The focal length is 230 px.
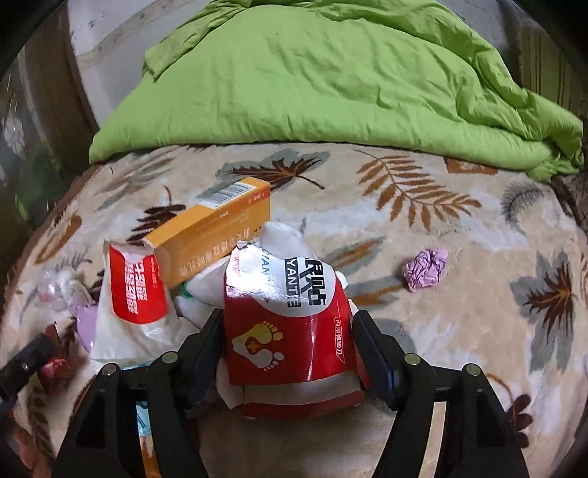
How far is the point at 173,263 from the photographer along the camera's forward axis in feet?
0.414

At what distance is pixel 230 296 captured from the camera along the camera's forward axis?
9.8cm

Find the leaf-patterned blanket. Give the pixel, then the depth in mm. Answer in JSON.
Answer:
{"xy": [459, 331], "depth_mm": 118}

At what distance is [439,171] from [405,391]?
0.292 meters

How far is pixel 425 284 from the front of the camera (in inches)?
5.48

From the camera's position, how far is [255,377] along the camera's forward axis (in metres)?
0.088

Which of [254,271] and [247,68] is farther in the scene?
[247,68]

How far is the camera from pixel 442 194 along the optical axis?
0.209 m

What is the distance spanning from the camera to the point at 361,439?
8.9 cm

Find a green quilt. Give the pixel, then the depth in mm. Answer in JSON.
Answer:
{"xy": [312, 81], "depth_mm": 308}

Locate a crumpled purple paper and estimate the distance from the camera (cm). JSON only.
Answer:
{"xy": [426, 268], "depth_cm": 13.7}

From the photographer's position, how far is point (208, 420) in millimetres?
103

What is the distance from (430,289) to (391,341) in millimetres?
89

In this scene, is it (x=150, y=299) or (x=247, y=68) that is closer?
(x=150, y=299)

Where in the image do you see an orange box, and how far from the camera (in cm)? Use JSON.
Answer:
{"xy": [215, 229], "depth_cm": 14.4}

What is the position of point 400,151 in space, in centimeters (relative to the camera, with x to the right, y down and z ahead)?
(16.2, -15.0, 27.9)

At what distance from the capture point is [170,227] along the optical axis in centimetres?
12.5

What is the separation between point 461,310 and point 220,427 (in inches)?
7.11

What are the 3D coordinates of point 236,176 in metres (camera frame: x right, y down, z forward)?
(-0.069, -0.100, 0.274)

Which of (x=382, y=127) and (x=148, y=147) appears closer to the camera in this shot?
(x=382, y=127)

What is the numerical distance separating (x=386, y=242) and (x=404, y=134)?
0.656ft
